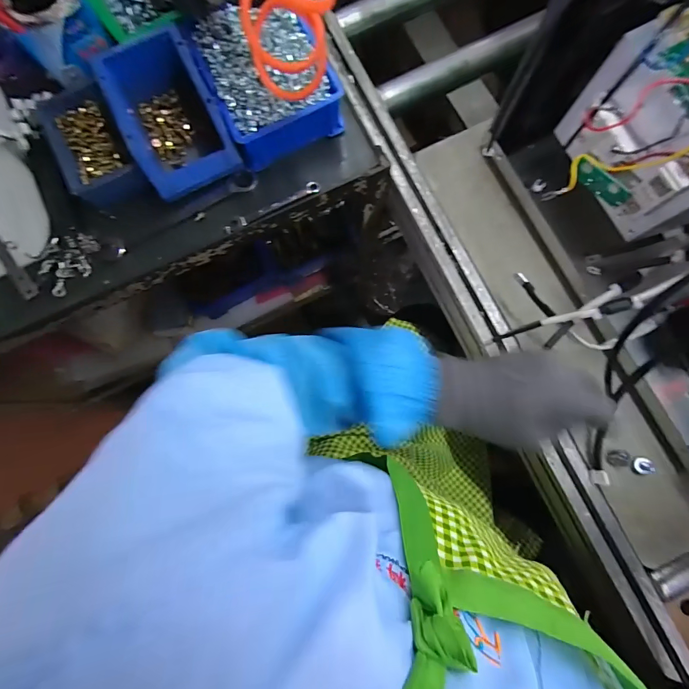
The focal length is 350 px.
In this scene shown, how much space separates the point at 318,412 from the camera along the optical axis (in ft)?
0.972

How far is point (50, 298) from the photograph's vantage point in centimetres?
47.6

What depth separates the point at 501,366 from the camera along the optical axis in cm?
27.2

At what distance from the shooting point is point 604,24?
32.0 cm

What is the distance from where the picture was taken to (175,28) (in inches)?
16.97

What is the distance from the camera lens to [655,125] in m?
0.319

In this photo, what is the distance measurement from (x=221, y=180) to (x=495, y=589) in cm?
50.7

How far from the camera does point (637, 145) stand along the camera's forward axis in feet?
1.098

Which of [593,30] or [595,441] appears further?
[595,441]

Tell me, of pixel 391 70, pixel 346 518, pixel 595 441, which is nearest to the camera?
pixel 346 518

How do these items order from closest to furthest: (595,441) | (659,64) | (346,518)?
(346,518) < (659,64) < (595,441)

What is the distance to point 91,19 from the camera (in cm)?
44.1

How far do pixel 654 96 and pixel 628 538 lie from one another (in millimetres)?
467

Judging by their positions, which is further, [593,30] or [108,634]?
[593,30]

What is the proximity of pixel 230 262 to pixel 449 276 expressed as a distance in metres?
0.581

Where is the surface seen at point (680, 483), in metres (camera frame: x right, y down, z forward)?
(0.401, 0.166, 0.422)

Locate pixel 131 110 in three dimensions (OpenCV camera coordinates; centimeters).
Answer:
(-28.1, -30.8, 46.6)

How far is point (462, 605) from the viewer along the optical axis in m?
0.176

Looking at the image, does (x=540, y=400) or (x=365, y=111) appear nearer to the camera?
(x=540, y=400)

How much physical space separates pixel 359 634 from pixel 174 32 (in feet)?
2.007

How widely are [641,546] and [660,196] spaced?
1.283 feet

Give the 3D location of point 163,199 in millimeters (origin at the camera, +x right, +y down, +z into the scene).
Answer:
(-232, -187, 454)

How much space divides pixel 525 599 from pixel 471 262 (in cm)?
38.2
